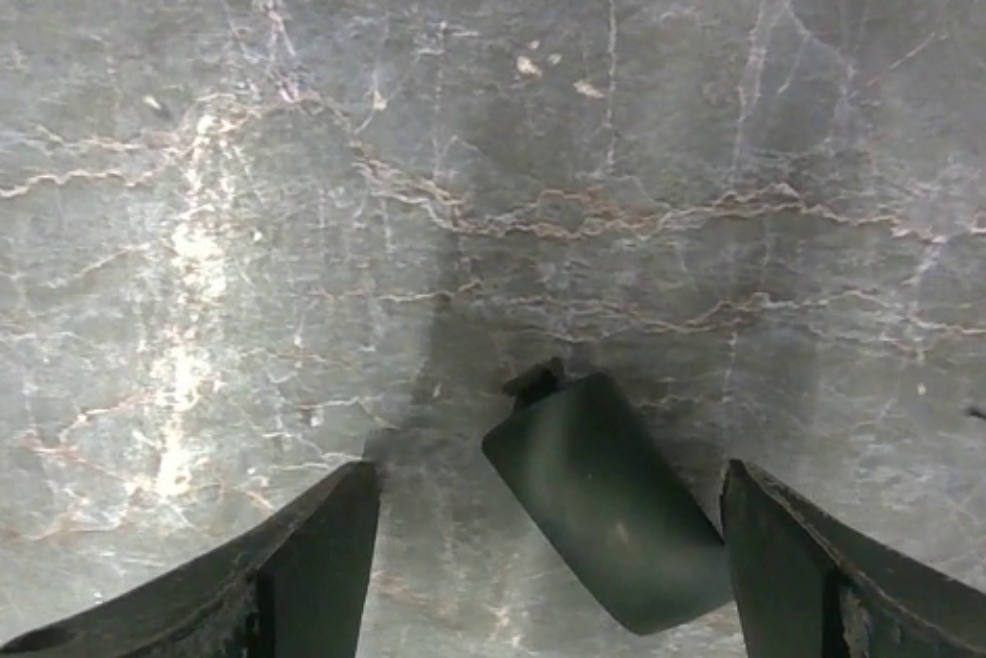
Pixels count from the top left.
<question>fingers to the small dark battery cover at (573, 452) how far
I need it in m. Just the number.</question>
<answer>0.014</answer>
